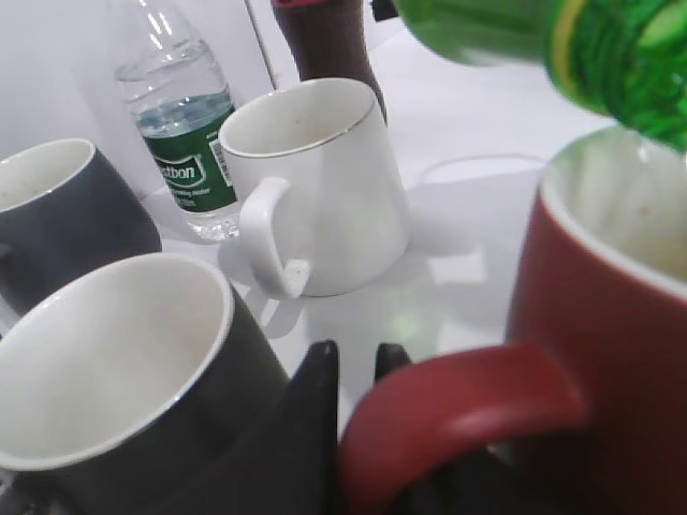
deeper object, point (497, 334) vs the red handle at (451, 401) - Point (497, 334)
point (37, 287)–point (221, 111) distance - 136 mm
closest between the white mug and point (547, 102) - The white mug
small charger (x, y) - No small charger visible
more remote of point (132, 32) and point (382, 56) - Point (382, 56)
